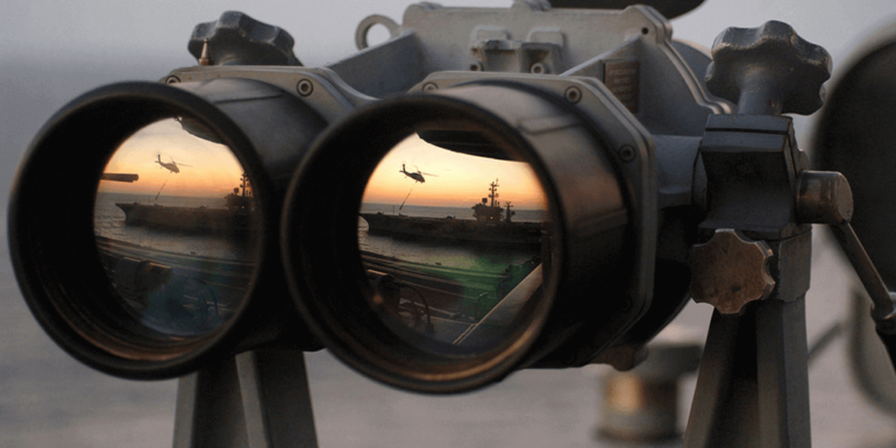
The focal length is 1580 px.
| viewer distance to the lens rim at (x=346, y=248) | 893 millimetres |
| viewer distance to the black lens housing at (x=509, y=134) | 788 millimetres |
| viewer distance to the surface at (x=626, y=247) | 860 millimetres |
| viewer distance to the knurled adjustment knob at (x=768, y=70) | 952 millimetres |
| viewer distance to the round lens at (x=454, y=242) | 889 millimetres |
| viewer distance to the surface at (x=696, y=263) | 918 millimetres |
